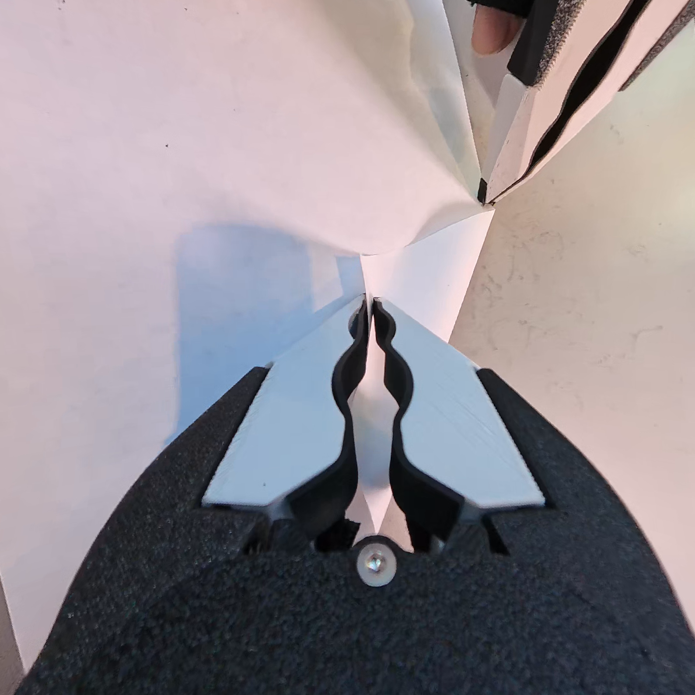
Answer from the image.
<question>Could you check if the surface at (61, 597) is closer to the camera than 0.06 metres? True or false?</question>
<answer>false</answer>
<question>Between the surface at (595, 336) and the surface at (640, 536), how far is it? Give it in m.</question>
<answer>Approximately 0.193 metres.</answer>
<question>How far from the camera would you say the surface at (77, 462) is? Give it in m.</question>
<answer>0.117 metres.</answer>
